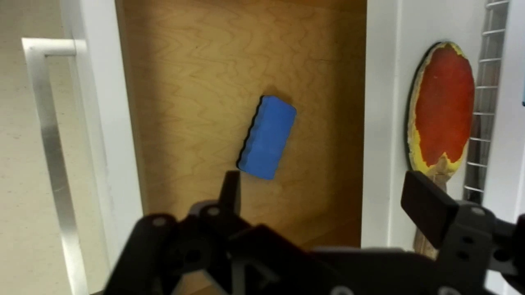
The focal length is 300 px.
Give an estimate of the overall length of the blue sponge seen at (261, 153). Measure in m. 0.106 m
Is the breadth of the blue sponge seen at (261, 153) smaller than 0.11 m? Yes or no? Yes
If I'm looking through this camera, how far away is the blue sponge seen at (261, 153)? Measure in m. 0.396 m
